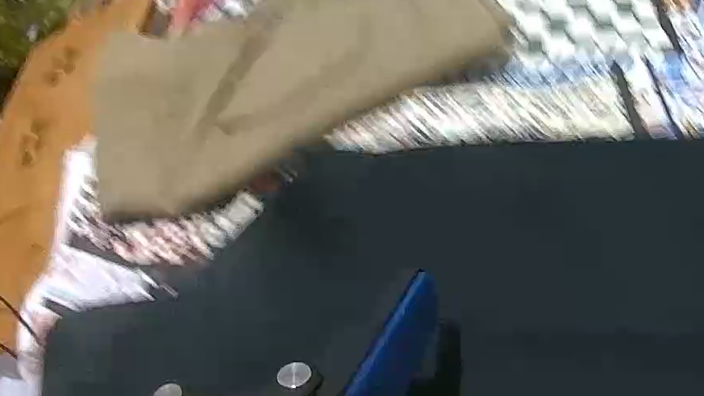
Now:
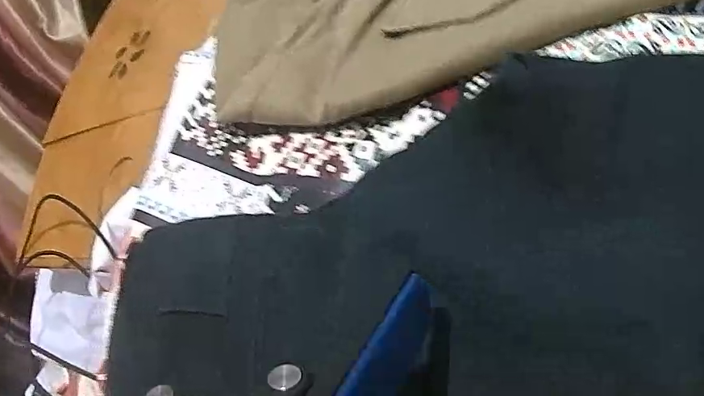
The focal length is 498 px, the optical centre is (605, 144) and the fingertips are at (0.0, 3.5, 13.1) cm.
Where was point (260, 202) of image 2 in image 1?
[142, 288]
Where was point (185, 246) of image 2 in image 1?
[86, 329]
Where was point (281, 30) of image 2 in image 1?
[143, 127]
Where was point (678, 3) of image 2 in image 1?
[451, 76]
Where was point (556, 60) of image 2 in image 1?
[335, 149]
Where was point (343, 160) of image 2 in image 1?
[199, 247]
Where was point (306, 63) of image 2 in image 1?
[162, 158]
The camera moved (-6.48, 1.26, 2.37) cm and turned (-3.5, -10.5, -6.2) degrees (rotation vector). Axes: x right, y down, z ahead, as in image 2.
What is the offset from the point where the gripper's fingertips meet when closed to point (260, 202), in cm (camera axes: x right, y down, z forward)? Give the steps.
In image 1: (142, 288)
Lens distortion: too large to triangulate
Estimated depth ≈ 22.1 cm
Right of the camera ≈ -18.7 cm
Down from the camera ≈ 3.1 cm
From the fingertips = (right, down, depth) − fingertips = (-18.7, 3.1, 22.1) − (0.0, 3.5, 13.1) = (-18.7, -0.4, 9.0) cm
Between the fingers? no
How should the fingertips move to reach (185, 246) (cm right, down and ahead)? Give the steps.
In image 1: (86, 329)
Lens distortion: too large to triangulate
Estimated depth ≈ 16.5 cm
Right of the camera ≈ -19.5 cm
Down from the camera ≈ 4.7 cm
From the fingertips = (right, down, depth) − fingertips = (-19.5, 4.7, 16.5) − (0.0, 3.5, 13.1) = (-19.5, 1.2, 3.4) cm
Between the fingers? no
